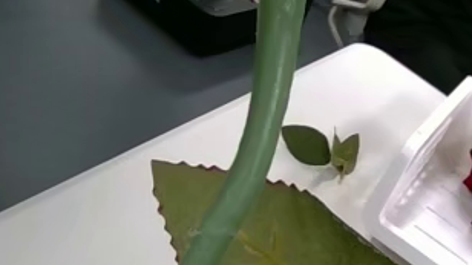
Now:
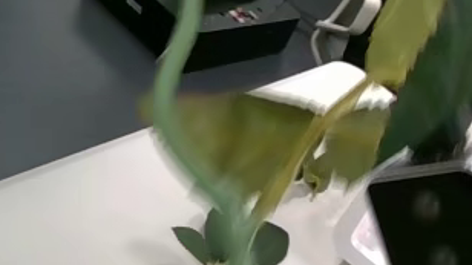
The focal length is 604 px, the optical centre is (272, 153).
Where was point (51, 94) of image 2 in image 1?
[80, 88]
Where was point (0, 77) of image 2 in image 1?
[30, 75]
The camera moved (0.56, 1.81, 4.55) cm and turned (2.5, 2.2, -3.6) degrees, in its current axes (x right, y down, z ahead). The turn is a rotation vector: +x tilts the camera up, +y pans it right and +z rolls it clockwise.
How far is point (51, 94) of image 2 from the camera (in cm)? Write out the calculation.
In image 1: (80, 88)
Lens distortion: small
Corrected for the turn = (80, 88) rotated by (-2.5, -2.2, 3.6) degrees = (59, 101)
Parallax in x = 59 − 51 = 8 px, too small to triangulate
Depth ≈ 178.0 cm
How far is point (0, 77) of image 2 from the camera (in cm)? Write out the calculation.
In image 1: (30, 75)
Lens distortion: small
Corrected for the turn = (30, 75) rotated by (-2.5, -2.2, 3.6) degrees = (9, 85)
Parallax in x = 9 − 0 = 9 px, too small to triangulate
Depth ≈ 173.8 cm
